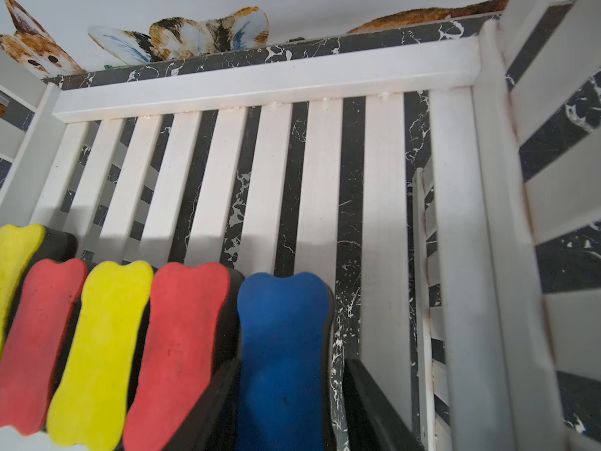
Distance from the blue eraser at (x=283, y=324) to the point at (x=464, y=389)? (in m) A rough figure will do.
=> About 0.07 m.
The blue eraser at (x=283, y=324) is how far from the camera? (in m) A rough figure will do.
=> Maybe 0.09 m.
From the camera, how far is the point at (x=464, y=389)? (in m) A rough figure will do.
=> 0.10 m from the camera.
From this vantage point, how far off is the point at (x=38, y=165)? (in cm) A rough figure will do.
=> It's roughly 17 cm from the lens.
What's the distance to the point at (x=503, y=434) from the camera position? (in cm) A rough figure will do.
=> It's roughly 9 cm from the lens.
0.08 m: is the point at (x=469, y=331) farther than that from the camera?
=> Yes.
